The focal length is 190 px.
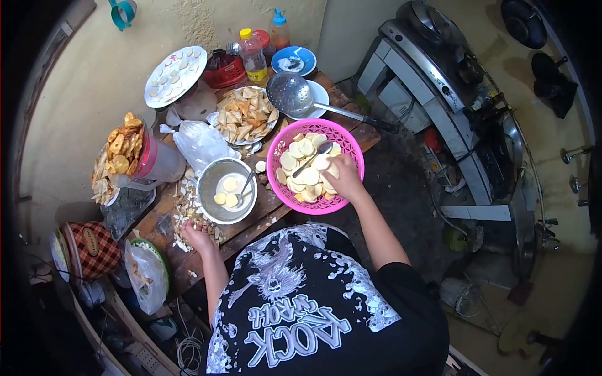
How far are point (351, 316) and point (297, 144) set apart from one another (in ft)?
1.590

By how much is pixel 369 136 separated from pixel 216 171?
50.6 cm

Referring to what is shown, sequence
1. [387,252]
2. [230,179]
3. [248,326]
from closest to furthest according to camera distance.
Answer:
[248,326], [387,252], [230,179]

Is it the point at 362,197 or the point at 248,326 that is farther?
the point at 362,197

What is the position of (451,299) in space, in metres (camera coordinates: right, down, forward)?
(1.303, 1.010, 1.185)

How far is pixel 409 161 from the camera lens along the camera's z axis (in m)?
1.458

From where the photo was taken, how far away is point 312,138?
57.1 centimetres

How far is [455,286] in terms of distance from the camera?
1296 millimetres

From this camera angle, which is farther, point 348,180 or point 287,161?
point 287,161

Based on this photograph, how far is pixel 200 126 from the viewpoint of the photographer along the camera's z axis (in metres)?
0.508

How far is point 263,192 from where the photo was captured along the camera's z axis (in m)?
0.576

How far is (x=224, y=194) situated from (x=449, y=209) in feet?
5.685

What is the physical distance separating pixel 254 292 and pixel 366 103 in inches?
49.66

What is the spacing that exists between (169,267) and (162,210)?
21.3 centimetres

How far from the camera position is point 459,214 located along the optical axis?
4.158 ft

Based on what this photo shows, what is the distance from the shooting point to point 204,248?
397 millimetres

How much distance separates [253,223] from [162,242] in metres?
0.385

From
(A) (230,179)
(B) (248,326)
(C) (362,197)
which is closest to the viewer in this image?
(B) (248,326)

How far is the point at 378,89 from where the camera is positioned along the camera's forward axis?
4.918ft

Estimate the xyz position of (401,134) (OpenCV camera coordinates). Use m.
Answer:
(0.799, -0.471, 1.484)

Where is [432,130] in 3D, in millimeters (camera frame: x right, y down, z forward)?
(973, -458, 1242)

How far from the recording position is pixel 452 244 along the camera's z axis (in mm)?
1361

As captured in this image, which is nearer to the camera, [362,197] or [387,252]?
[387,252]
